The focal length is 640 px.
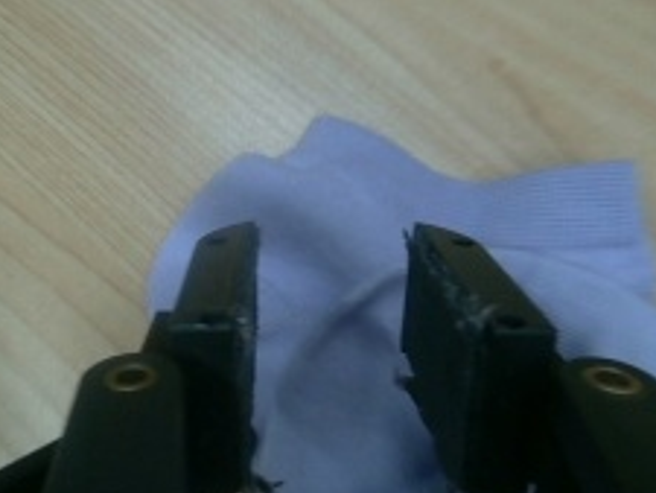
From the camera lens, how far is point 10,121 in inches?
5.72

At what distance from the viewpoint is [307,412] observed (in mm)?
104

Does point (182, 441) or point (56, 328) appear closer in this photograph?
point (182, 441)

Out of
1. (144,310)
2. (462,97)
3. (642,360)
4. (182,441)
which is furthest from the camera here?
(462,97)

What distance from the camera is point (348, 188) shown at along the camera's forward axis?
128 mm

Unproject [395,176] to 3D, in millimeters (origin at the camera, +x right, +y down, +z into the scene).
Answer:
(14, -15, 138)

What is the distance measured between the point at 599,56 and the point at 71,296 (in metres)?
0.14

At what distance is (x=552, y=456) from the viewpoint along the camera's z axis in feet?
0.24

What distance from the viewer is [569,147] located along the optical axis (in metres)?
0.15

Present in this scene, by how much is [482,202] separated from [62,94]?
0.331 ft

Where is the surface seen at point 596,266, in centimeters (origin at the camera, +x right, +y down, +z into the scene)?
(5.0, 0.4, 12.4)

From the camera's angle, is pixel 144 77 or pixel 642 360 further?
pixel 144 77

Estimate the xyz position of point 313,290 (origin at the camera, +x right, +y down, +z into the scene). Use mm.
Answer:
(-3, 8, 117)

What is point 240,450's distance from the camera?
7.4cm

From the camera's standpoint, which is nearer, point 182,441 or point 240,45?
point 182,441

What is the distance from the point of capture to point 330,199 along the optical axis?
125 mm

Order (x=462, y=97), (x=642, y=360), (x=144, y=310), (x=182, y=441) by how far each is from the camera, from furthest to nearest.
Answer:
1. (x=462, y=97)
2. (x=144, y=310)
3. (x=642, y=360)
4. (x=182, y=441)

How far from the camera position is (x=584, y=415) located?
65 millimetres

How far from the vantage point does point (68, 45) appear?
153 mm

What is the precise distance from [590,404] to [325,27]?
11.7 cm

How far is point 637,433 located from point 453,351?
2.3cm

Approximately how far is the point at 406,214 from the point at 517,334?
0.06 m

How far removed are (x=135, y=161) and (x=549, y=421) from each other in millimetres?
106
